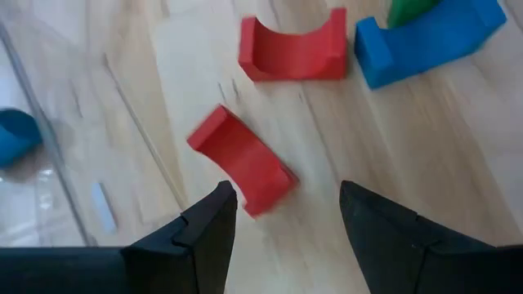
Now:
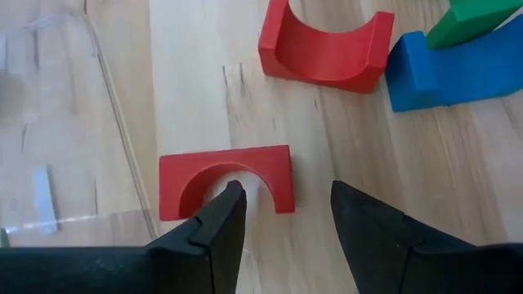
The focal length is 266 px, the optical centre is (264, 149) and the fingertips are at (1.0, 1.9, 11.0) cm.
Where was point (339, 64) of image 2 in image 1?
[311, 60]
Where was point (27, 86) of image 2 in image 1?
[74, 129]
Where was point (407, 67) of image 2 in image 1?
[365, 50]
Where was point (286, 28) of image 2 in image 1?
[260, 41]
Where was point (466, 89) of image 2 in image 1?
[426, 57]
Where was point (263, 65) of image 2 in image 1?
[248, 75]
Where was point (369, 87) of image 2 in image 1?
[341, 74]
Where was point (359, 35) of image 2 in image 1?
[323, 31]
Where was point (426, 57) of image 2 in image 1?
[380, 39]
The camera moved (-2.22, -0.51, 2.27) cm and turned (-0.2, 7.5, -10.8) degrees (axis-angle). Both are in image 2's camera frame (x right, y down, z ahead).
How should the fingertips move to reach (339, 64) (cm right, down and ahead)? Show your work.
Match in image 1: (311, 60)
Lens distortion: small
With the camera's turn undone = (311, 60) rotated by (0.2, -7.5, 10.8) degrees = (292, 68)
Parallax in x = 292 - 339 = -47 px
Pixels from centre = 292 - 264 = 28 px
Depth = (focal length * move right - pixels from centre * move ahead) / parallax = (266 * (-2.22) - 28 * 2.27) / (-47) = (-590.52 - 63.56) / (-47) = -654.08 / (-47) = 13.9 cm
Right of the camera = (x - centre x) * depth / focal length = (339 - 264) * 13.9 / 266 = 3.9 cm
Down from the camera = (y - centre y) * depth / focal length = (64 - 149) * 13.9 / 266 = -4.4 cm
From the fingertips = (right, down, depth) - fingertips = (3.9, -4.4, 13.9) - (1.0, 1.9, 11.0) = (2.9, -6.3, 2.9) cm
Between the fingers? no
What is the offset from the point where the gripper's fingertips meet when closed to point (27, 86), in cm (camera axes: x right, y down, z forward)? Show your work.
Match in image 1: (74, 129)
Lens distortion: small
With the camera's turn undone = (74, 129) rotated by (0.2, -7.5, 10.8) degrees = (24, 83)
Parallax in x = 24 - 27 = -3 px, too small to triangulate
Depth by eye ~ 17.1 cm
Right of the camera ~ -15.5 cm
Down from the camera ~ -4.2 cm
From the fingertips = (right, down, depth) - fingertips = (-15.5, -4.2, 17.1) - (1.0, 1.9, 11.0) = (-16.5, -6.1, 6.1) cm
Between the fingers? no
